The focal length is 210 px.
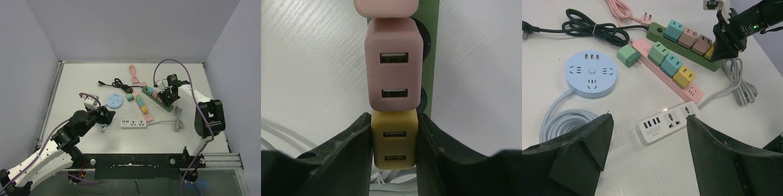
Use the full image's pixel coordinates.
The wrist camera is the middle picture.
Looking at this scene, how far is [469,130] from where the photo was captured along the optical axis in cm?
21.1

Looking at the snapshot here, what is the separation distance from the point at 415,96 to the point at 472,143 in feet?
0.502

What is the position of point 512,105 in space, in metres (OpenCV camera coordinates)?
(0.117, 0.007, 0.196)

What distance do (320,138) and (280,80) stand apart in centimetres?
7.0

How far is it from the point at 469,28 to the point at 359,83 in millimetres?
100

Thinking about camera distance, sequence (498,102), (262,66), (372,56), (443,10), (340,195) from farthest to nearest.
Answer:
1. (498,102)
2. (262,66)
3. (443,10)
4. (372,56)
5. (340,195)

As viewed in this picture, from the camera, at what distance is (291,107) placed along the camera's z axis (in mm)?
189

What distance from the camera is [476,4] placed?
14.6 centimetres

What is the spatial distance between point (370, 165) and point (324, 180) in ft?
0.231

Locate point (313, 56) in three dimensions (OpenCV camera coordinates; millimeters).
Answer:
(-62, -33, 164)

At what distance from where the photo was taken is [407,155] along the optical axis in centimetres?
11.8

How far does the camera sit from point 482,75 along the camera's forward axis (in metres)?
0.177

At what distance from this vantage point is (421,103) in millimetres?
154

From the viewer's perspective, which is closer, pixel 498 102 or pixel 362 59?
pixel 362 59

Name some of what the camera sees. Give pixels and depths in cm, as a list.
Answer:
- yellow USB plug [394,138]: 11.2 cm
- green power strip [434,43]: 13.3 cm

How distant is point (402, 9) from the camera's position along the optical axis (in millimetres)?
76

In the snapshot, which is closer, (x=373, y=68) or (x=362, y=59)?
(x=373, y=68)

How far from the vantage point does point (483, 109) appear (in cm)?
19.7
